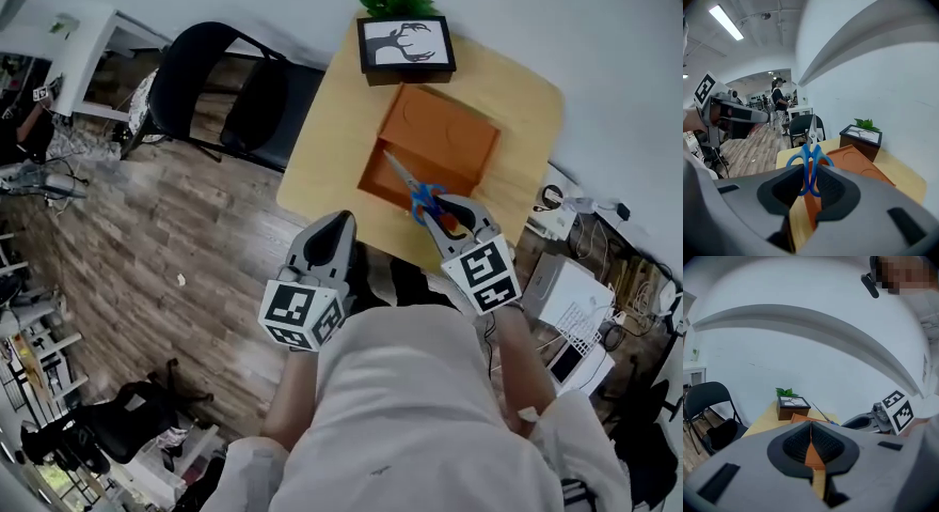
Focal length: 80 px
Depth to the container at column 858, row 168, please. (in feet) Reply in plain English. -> That's 0.8 feet.
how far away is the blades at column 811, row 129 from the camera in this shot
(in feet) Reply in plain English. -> Around 0.5 feet.
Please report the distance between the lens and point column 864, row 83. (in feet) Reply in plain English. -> Approximately 1.4 feet.
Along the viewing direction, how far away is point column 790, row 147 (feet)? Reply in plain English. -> 5.5 feet, roughly.
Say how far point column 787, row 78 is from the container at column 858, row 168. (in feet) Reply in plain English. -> My estimate is 18.8 feet.
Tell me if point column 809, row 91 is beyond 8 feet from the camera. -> no
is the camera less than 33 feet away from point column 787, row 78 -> yes
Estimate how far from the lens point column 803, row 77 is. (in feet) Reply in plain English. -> Depth: 5.8 feet.
